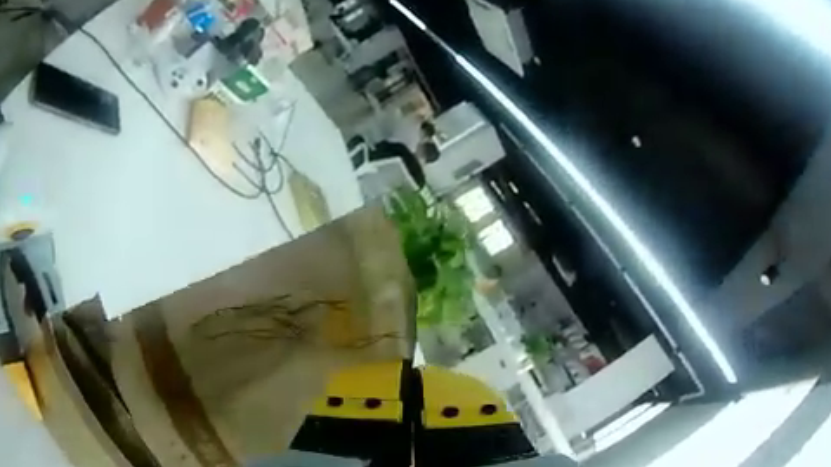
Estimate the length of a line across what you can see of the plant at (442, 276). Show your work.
Physical size ≈ 31.1 cm
Endpoints: (422, 197), (455, 323)
Size in pixels = sqrt((455 - 422)^2 + (323 - 197)^2) = 130 px
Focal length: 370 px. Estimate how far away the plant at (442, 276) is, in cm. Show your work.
Distance from the camera = focal length * physical size / size in pixels = 370 * 31.1 / 130 = 88.5 cm
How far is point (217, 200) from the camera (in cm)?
57.8
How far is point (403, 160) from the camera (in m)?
3.079
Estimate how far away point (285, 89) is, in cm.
133.8
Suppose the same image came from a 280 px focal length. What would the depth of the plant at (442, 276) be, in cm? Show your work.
Distance from the camera = focal length * physical size / size in pixels = 280 * 31.1 / 130 = 67.0 cm
